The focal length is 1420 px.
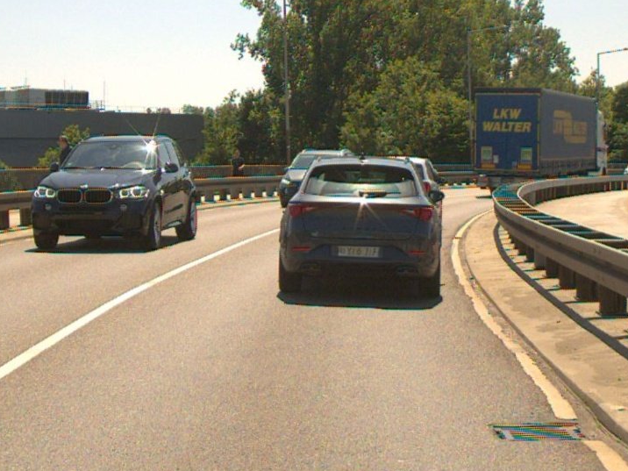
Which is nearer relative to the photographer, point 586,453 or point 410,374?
point 586,453

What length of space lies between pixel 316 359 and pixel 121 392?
201cm

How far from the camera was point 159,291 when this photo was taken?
51.2 feet

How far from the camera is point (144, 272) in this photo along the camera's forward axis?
18254mm

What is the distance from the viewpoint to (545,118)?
55304 millimetres

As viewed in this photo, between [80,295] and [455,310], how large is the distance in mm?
4022

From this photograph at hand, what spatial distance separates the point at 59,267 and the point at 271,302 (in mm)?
5491

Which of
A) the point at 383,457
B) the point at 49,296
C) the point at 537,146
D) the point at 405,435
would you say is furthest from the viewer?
the point at 537,146

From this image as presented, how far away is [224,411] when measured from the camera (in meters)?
8.28

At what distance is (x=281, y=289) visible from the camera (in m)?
14.9

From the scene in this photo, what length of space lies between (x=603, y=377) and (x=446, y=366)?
1.50 metres

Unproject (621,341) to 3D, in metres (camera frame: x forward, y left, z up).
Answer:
(10.72, -2.28, -0.75)

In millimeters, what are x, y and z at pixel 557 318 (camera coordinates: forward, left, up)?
(12622, -2130, -692)

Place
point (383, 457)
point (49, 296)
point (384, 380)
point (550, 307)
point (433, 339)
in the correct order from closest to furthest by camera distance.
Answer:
point (383, 457) < point (384, 380) < point (433, 339) < point (550, 307) < point (49, 296)

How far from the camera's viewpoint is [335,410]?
845cm

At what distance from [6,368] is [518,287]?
7463mm

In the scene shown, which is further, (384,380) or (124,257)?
(124,257)

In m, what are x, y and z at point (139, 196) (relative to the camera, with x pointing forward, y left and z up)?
(22.08, 2.74, 0.59)

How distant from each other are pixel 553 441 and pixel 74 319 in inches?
235

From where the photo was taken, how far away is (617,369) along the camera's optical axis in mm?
9593

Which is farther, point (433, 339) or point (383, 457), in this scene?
point (433, 339)

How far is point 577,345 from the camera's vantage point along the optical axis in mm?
11004

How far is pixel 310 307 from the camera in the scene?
14.1m
